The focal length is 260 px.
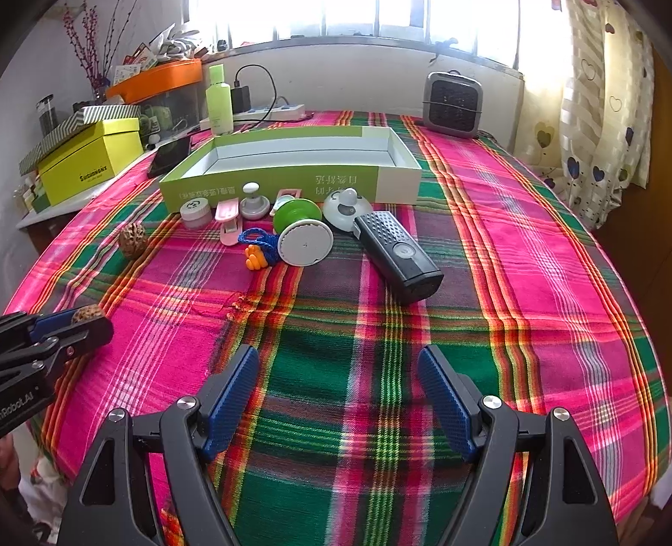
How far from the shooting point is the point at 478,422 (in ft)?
0.202

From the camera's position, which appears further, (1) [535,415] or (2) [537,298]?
(2) [537,298]

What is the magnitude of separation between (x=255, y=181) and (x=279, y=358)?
0.148 m

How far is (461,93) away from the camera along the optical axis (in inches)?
14.72

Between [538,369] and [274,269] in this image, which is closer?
[538,369]

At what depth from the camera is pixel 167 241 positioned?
0.630 ft

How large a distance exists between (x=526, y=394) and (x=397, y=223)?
128 millimetres

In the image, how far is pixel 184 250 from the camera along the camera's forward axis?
18.3 cm

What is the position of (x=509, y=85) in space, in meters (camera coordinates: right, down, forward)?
(0.496, -0.544, 0.488)

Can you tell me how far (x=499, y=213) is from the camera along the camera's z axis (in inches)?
8.71

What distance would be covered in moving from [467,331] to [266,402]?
0.358 feet

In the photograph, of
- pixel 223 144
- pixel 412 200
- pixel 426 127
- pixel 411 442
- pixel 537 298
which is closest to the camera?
pixel 411 442

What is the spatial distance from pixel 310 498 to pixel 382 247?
131mm

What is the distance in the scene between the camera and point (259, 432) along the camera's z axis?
0.094 metres

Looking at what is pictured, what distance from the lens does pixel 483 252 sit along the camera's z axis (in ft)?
0.581

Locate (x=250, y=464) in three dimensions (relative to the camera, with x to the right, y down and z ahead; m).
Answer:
(-0.036, 0.078, 0.083)

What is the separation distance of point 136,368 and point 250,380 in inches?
3.06

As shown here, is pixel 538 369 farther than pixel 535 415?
Yes

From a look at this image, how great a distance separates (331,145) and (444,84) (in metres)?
0.296

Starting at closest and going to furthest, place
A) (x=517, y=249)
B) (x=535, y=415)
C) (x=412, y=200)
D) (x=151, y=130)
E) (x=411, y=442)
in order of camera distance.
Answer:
(x=535, y=415) → (x=411, y=442) → (x=517, y=249) → (x=412, y=200) → (x=151, y=130)

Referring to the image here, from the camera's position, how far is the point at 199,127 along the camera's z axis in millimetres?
560

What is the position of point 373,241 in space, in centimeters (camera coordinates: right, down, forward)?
(2.2, -1.9, 15.4)

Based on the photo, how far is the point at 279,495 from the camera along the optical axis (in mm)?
75
